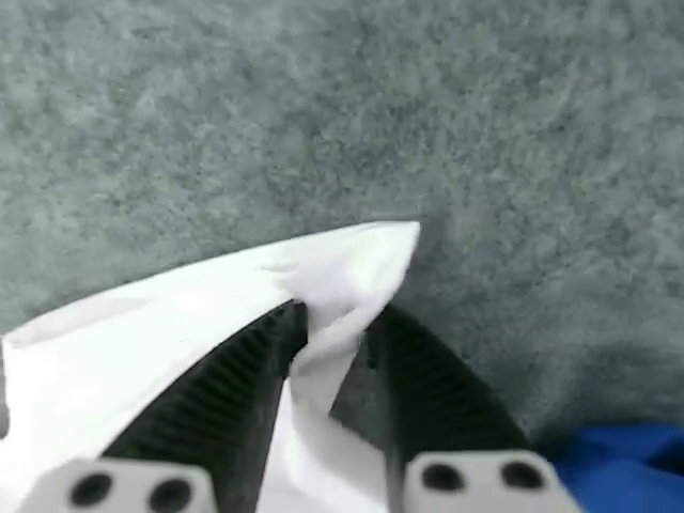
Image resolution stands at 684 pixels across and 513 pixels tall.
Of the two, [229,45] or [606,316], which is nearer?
[229,45]

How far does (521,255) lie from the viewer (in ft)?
0.39

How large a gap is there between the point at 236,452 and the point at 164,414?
16 millimetres

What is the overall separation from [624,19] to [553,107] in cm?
2.0

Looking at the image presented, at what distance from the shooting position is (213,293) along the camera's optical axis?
0.12 metres

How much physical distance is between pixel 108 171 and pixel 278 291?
4.7 cm

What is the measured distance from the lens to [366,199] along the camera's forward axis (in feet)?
0.37

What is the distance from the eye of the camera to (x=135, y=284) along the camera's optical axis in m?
0.12

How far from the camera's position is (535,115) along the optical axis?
0.339 ft

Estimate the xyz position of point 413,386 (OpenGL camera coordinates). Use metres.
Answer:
(0.016, -0.028, -0.099)

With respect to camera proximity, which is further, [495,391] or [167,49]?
[495,391]

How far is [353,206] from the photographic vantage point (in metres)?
0.11

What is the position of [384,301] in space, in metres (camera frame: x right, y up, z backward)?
(0.012, -0.013, -0.119)

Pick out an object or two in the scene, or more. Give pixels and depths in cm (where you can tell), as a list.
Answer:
- white shirt [215, 310]: 12.0 cm
- blue cloth [620, 465]

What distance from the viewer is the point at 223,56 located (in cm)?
10.0

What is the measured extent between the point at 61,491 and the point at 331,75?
87mm

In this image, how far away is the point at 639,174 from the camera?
10.7cm
